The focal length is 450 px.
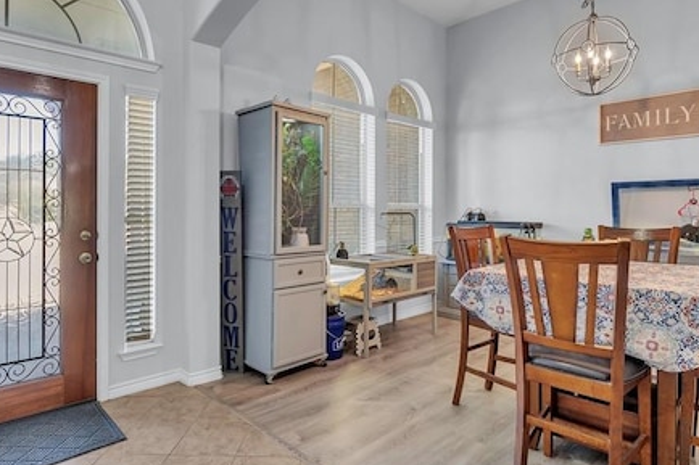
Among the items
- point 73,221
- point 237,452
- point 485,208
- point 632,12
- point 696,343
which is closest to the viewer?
point 696,343

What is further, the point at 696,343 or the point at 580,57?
the point at 580,57

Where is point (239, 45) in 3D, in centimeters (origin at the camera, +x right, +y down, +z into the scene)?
(-90, -153, 361)

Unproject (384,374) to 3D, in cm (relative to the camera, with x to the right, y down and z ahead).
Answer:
(26, 106, 347)

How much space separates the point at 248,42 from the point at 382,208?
2.17 metres

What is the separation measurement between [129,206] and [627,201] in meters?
4.33

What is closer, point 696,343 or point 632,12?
point 696,343

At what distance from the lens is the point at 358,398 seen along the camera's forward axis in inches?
120

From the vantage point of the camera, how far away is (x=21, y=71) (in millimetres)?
2549

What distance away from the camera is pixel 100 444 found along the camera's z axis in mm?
2411

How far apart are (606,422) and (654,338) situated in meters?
0.58

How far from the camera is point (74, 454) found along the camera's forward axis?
2314 mm

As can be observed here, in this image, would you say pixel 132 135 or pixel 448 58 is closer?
pixel 132 135

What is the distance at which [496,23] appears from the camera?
5.19 metres

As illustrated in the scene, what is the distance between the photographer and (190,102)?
316 cm

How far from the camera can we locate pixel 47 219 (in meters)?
2.71

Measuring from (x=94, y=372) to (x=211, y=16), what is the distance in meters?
2.44

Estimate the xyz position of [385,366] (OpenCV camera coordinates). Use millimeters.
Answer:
(283, 1045, 3640)

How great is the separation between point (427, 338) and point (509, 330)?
1974 mm

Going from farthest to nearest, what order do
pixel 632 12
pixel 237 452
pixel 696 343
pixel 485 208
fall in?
pixel 485 208
pixel 632 12
pixel 237 452
pixel 696 343

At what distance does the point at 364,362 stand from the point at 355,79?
2.86 meters

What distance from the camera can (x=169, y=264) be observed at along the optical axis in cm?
321

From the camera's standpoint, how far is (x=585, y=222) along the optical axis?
4.66 metres
